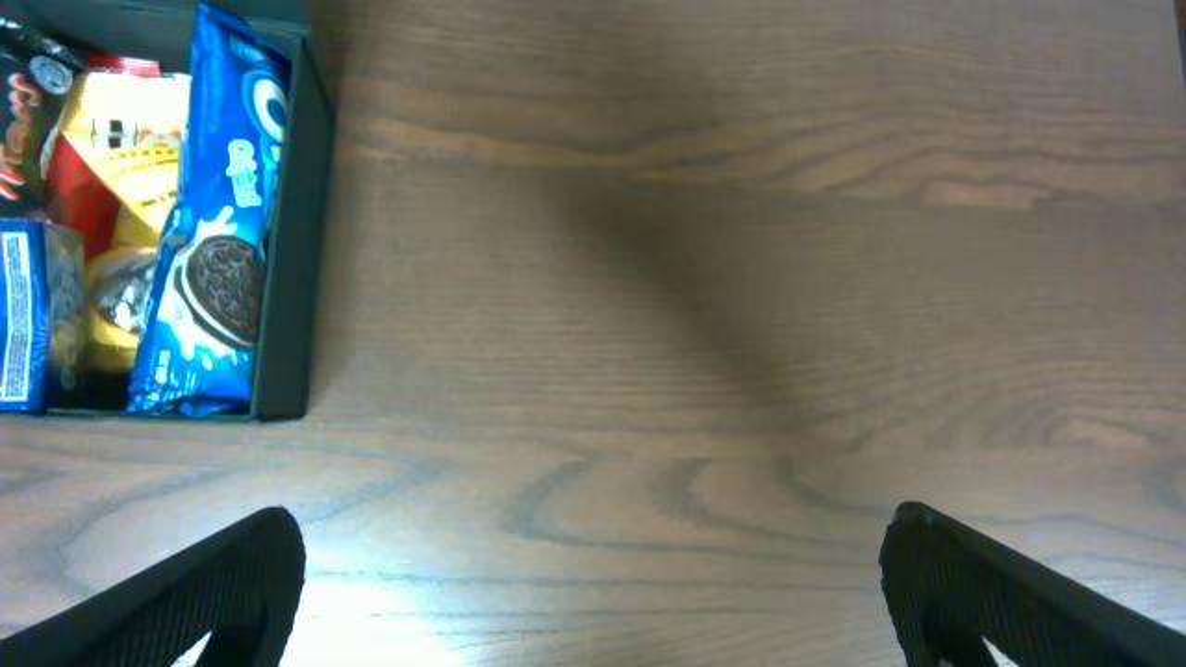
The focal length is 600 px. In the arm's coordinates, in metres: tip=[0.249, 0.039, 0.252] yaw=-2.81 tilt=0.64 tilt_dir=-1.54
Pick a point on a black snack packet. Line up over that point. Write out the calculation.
Black snack packet: pixel (43, 65)
Going straight down, the gripper lands at: (491, 468)
Gap right in the image ≈ -0.218 m
Gap up in the image ≈ 0.185 m
Image right, in the arm's axes = (cos(yaw), sin(yaw)) = (cos(-2.81), sin(-2.81)) = (-0.946, -0.326)
Image up, in the arm's axes = (-sin(yaw), cos(yaw)) = (0.326, -0.946)
Move = gap right * image right + gap up * image up = -0.218 * (-0.946, -0.326) + 0.185 * (0.326, -0.946) = (0.267, -0.104) m
New position = tip + move = (0.249, 0.039) + (0.267, -0.104) = (0.516, -0.065) m
Distance to move = sqrt(0.267^2 + (-0.104)^2) = 0.287 m
Already lined up (within 0.02 m)? 0.287 >= 0.02, so no
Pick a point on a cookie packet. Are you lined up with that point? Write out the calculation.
Cookie packet: pixel (195, 354)
Going straight down, the gripper lands at: (491, 468)
Gap right in the image ≈ -0.130 m
Gap up in the image ≈ 0.050 m
Image right, in the arm's axes = (cos(yaw), sin(yaw)) = (cos(-2.81), sin(-2.81)) = (-0.946, -0.326)
Image up, in the arm's axes = (-sin(yaw), cos(yaw)) = (0.326, -0.946)
Move = gap right * image right + gap up * image up = -0.130 * (-0.946, -0.326) + 0.050 * (0.326, -0.946) = (0.139, -0.005) m
New position = tip + move = (0.249, 0.039) + (0.139, -0.005) = (0.388, 0.034) m
Distance to move = sqrt(0.139^2 + (-0.005)^2) = 0.139 m
Lined up (within 0.02 m)? 0.139 >= 0.02, so no
